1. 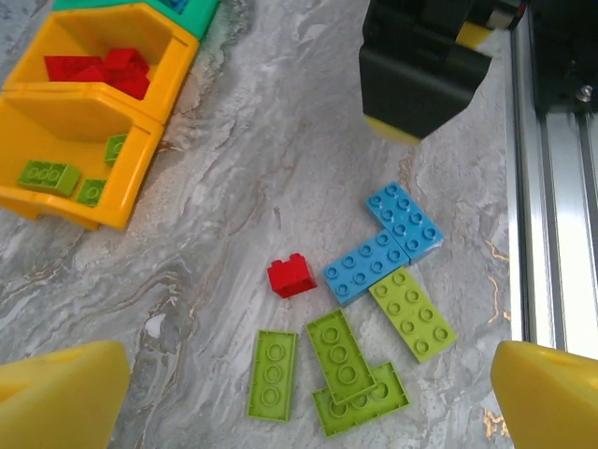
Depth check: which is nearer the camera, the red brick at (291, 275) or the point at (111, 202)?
The red brick at (291, 275).
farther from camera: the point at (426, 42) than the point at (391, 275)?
No.
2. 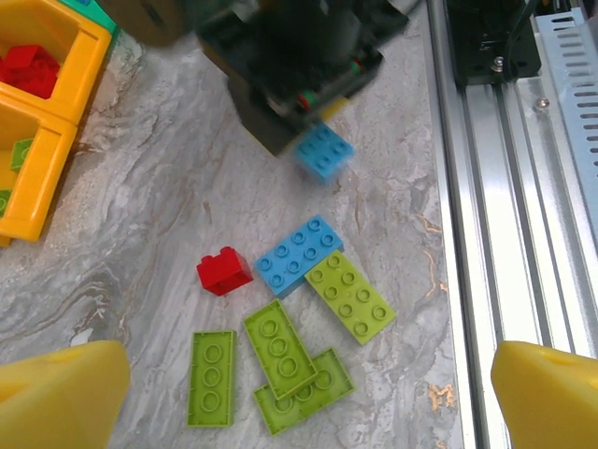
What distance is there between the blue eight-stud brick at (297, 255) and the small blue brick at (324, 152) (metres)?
About 0.078 m.
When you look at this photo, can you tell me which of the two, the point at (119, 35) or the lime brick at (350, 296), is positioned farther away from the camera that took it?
The point at (119, 35).
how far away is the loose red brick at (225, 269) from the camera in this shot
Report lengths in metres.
About 0.269 m.
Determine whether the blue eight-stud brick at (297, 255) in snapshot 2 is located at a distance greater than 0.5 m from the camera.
No.
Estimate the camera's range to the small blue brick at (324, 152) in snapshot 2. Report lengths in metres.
About 0.266 m.
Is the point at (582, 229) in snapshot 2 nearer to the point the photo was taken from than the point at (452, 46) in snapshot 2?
Yes.
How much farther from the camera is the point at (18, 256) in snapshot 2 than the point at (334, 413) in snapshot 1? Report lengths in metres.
0.085 m.
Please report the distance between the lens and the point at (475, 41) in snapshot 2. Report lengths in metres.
About 0.332 m.
